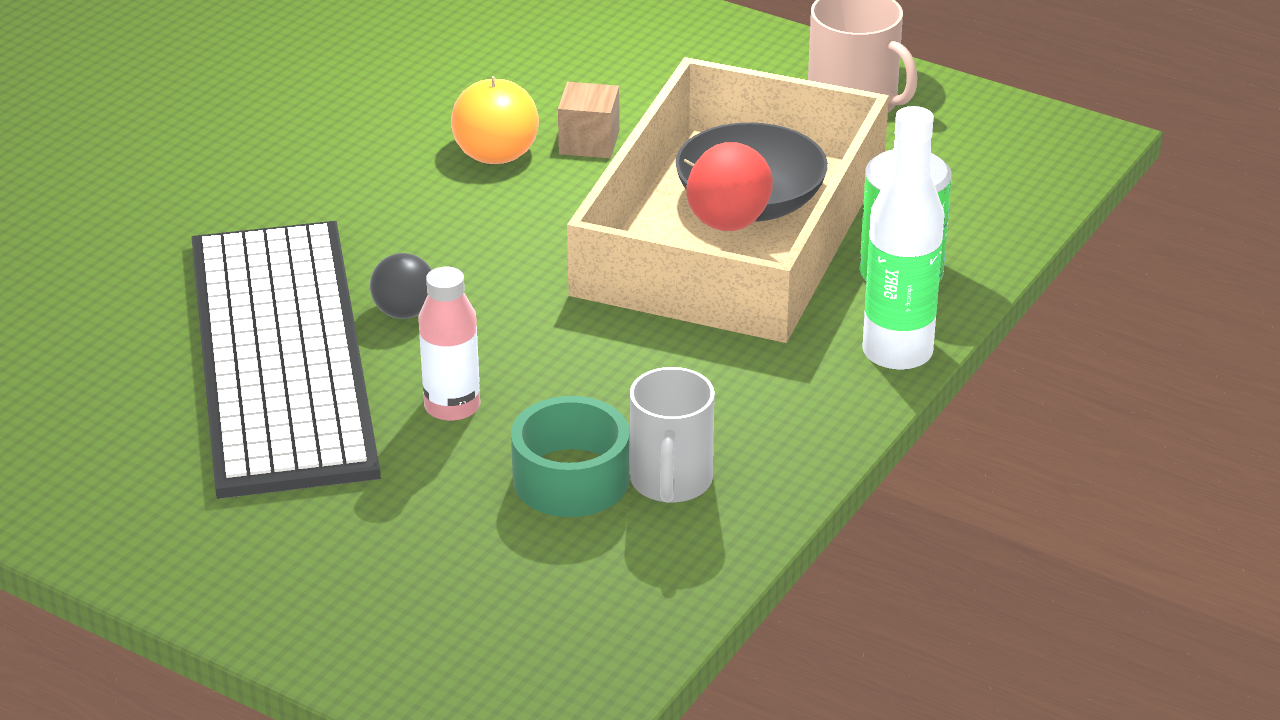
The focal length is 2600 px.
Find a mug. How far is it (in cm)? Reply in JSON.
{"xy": [671, 434], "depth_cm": 200.0}
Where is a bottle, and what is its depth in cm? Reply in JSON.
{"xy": [904, 251], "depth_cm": 211.5}
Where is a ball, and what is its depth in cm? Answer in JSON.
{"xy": [400, 285], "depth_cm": 220.8}
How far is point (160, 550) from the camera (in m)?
2.005
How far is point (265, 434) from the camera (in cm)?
209.2
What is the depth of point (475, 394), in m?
2.132
